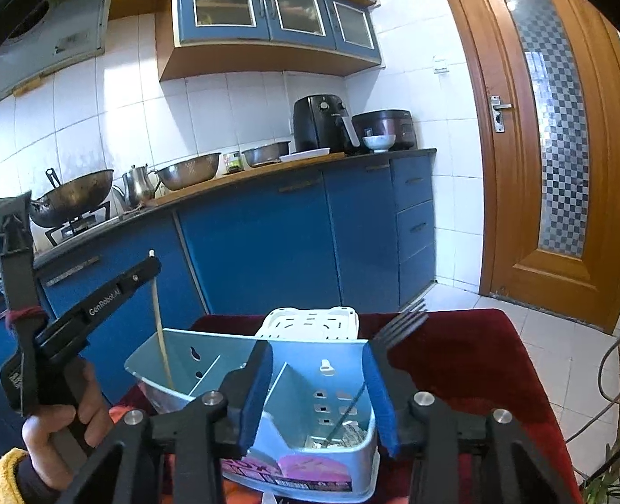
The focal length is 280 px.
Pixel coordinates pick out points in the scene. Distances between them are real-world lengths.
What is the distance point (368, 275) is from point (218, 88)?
3.537 feet

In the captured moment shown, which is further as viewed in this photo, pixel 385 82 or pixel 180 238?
pixel 385 82

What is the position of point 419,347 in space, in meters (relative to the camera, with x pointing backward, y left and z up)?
(-0.329, -0.146, -0.125)

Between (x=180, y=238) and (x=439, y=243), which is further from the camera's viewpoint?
(x=439, y=243)

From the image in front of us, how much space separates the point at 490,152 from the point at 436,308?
845mm

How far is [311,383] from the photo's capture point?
186mm

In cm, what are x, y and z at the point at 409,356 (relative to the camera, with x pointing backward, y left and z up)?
(-31.9, -12.9, -13.3)

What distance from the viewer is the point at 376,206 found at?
1054 mm

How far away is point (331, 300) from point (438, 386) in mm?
722

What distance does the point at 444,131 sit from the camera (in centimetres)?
118.9

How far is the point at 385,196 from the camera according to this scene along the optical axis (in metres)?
1.084

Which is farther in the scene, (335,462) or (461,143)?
(461,143)

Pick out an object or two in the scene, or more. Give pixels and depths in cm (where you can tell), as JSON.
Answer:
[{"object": "fork", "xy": [399, 325]}, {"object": "red cloth", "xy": [471, 369], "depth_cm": 26.8}, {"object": "light blue divided caddy", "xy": [208, 347], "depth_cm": 20.8}, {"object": "chopstick", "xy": [160, 330], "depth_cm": 21.2}, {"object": "white perforated basket", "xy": [310, 322], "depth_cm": 29.1}]

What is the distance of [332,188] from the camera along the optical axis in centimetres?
89.3

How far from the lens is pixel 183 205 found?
23.56 inches

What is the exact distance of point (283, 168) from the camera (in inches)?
29.19

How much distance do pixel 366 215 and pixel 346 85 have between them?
1.052 m

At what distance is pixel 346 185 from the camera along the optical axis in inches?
36.63
